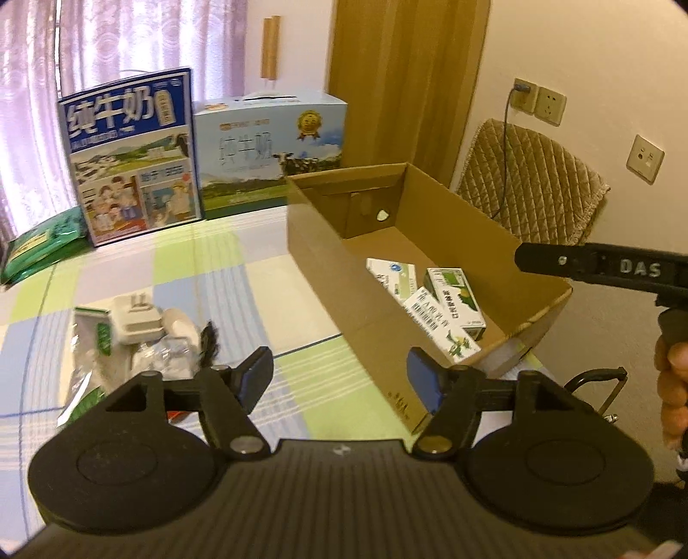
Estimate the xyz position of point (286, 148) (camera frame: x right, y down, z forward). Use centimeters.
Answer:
(-9.9, -22.6, 53.7)

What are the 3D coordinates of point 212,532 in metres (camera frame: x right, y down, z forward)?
(-0.020, 0.041, 0.035)

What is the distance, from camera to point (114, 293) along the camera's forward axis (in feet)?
1.29

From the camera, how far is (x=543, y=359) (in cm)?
86.1

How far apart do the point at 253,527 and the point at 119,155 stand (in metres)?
0.54

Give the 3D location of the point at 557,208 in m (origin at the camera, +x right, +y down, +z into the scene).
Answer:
(0.536, -0.164, 0.654)

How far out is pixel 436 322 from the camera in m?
0.35

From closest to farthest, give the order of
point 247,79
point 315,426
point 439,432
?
point 439,432 → point 315,426 → point 247,79

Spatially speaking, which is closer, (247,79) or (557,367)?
(557,367)

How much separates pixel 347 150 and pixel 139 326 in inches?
24.87

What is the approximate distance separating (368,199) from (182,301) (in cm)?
32.7

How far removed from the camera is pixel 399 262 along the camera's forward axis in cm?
46.9

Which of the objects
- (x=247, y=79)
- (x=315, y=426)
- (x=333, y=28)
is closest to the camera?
(x=315, y=426)

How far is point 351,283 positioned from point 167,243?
35.6cm

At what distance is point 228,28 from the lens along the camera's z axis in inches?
38.83

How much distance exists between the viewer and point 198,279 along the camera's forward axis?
441 millimetres

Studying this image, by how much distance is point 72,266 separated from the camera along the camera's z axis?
419 millimetres

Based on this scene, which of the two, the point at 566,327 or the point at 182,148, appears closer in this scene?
the point at 182,148

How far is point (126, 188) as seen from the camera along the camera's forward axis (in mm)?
436

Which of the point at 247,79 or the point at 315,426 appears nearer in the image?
the point at 315,426

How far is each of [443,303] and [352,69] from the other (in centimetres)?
56.2

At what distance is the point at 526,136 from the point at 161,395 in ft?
2.99

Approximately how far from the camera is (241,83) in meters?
1.18
